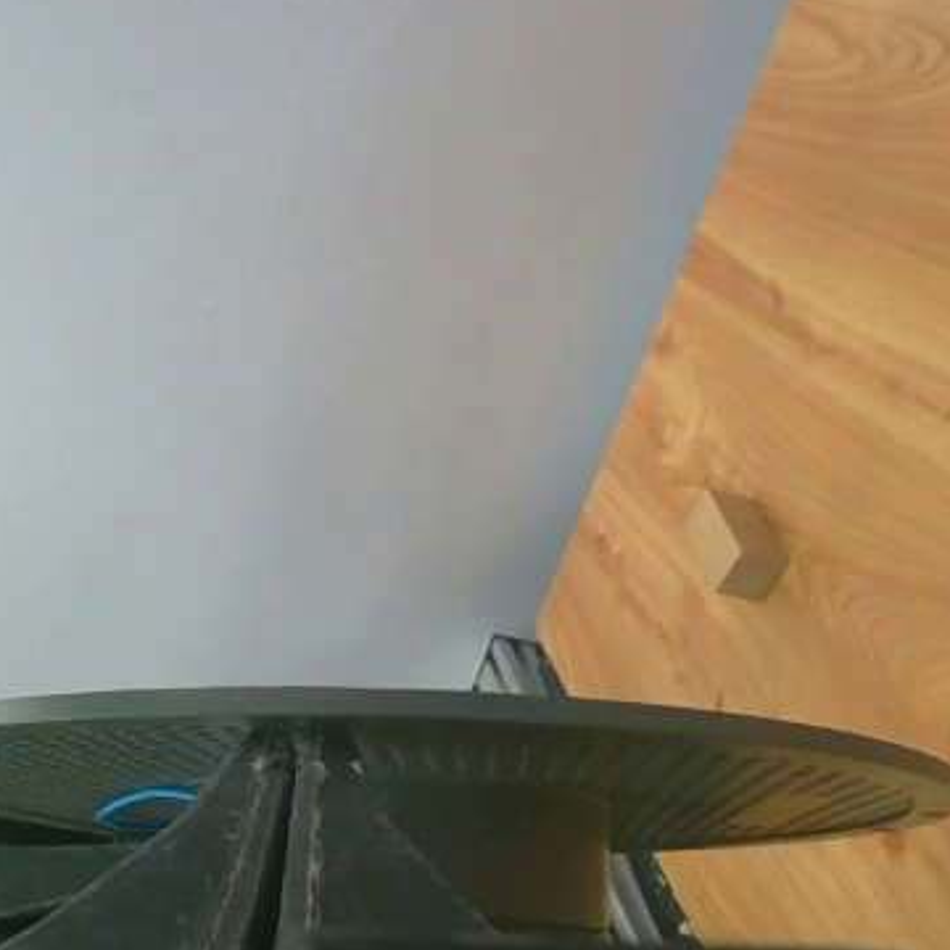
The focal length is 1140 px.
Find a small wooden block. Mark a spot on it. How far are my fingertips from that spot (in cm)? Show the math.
Where the fingertips would meet: pixel (289, 748), depth ≈ 14.9 cm
Small wooden block: pixel (729, 531), depth ≈ 51.1 cm
Forward = object depth - fingertip depth = 51.1 - 14.9 = 36.2 cm
Right of the fingertips ≈ 18.4 cm
Down from the fingertips ≈ -5.4 cm
Distance = sqrt(forward^2 + right^2 + down^2) = sqrt(36.2^2 + 18.4^2 + (-5.4)^2) = 41.0 cm
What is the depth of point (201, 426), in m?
0.719
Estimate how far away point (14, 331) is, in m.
0.677
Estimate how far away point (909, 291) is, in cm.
45.8
